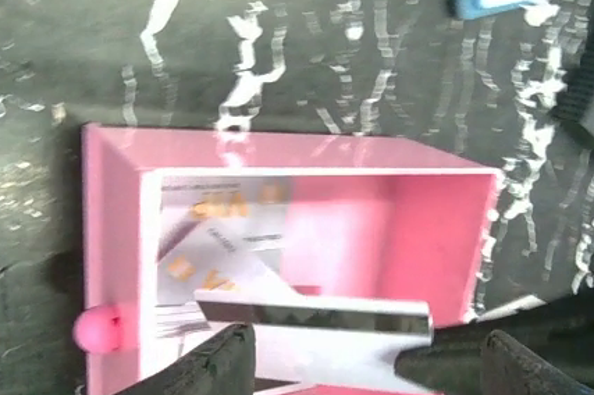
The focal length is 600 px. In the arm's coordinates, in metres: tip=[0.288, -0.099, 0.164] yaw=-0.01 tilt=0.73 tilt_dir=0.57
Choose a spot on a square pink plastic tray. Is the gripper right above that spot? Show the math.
Square pink plastic tray: pixel (391, 205)
Going straight down, the gripper lands at: (152, 169)
Error right in the image ≈ 0.124 m
Error up in the image ≈ -0.046 m
Image right, in the arm's axes = (cos(yaw), sin(yaw)) = (cos(-0.01), sin(-0.01)) = (1.000, -0.010)
Image up, in the arm's axes = (-sin(yaw), cos(yaw)) = (0.010, 1.000)
Move = error right × image right + error up × image up = 0.124 × (1.000, -0.010) + (-0.046) × (0.010, 1.000) = (0.124, -0.047) m
Goal = tip + move = (0.288, -0.099) + (0.124, -0.047) = (0.412, -0.146) m
Length of the move = √(0.124² + (-0.047)²) = 0.133 m
Lined up (within 0.02 m)? 0.133 ≥ 0.02, so no
